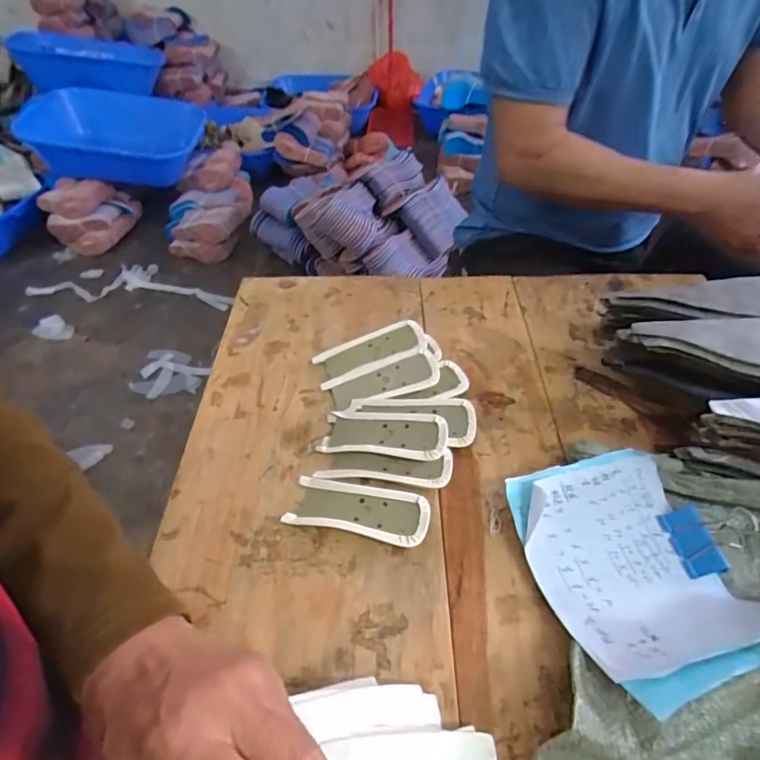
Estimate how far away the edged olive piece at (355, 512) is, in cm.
40.9
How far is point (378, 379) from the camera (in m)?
0.487
